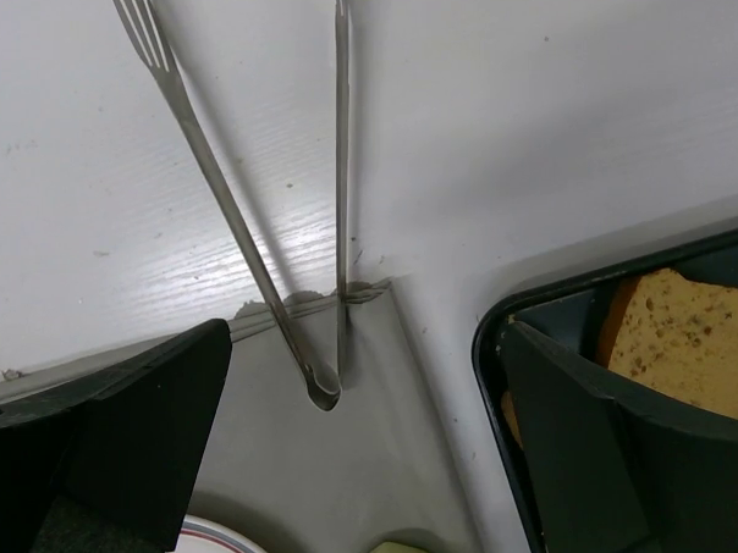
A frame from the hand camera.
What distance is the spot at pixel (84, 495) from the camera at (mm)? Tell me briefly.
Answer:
Its depth is about 82mm.
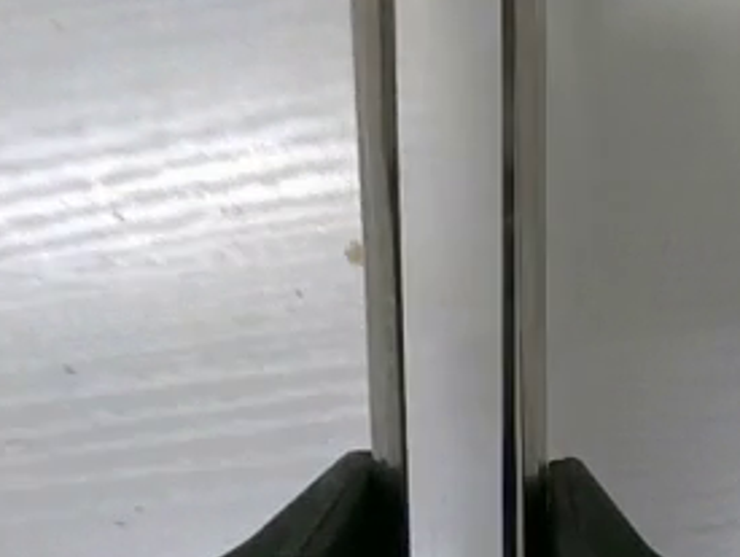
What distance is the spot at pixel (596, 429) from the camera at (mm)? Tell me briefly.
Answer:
Its depth is about 177mm.
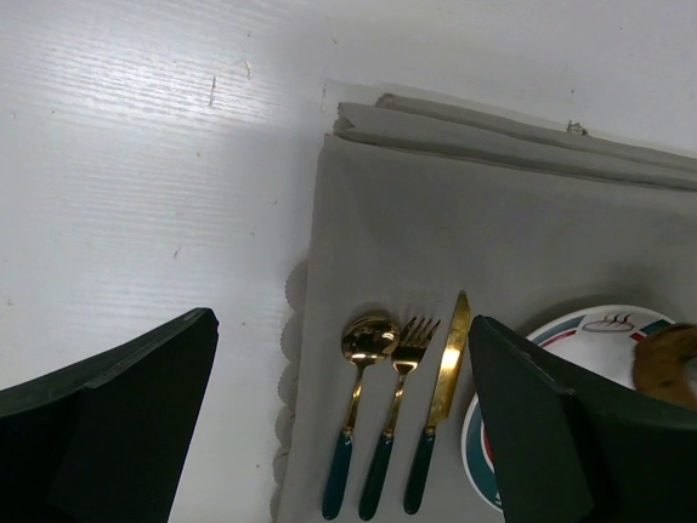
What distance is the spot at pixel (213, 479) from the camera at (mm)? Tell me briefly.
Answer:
Its depth is about 364mm.
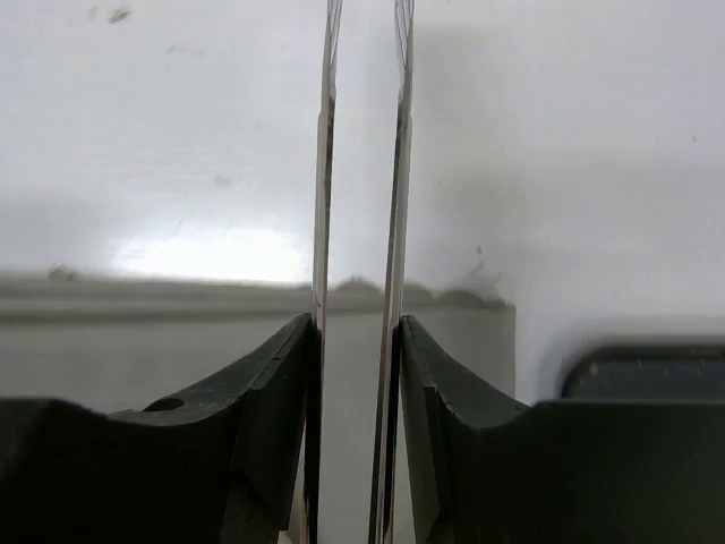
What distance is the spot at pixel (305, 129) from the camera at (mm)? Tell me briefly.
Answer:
Its depth is about 279mm.
